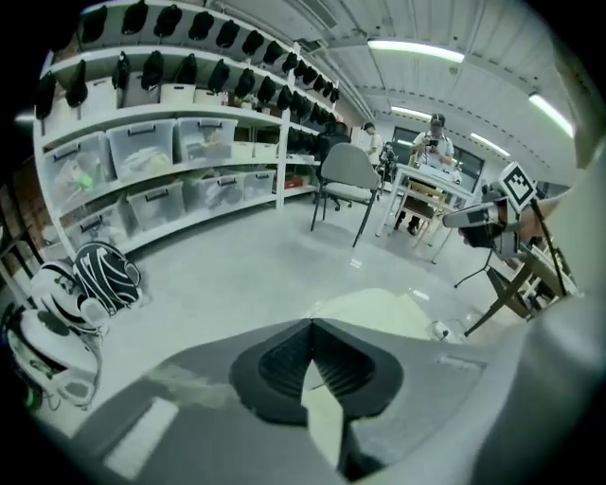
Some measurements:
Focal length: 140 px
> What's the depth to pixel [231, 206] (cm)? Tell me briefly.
The range from the camera to pixel [231, 206] is 116.3 cm.
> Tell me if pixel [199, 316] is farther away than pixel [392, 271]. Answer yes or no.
no
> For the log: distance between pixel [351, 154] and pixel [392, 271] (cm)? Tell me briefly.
Pixel [351, 154] and pixel [392, 271] sit about 89.2 cm from each other.
